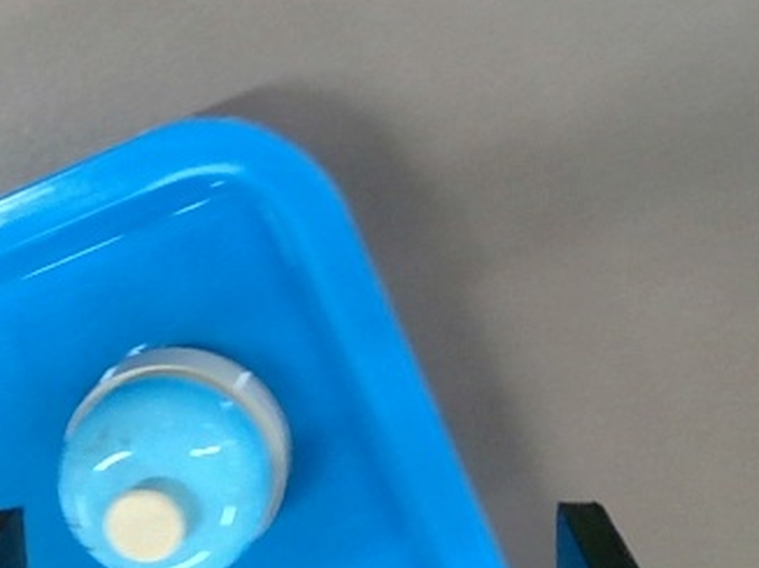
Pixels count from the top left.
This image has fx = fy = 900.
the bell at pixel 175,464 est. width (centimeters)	6.3
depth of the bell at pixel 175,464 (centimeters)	23.2
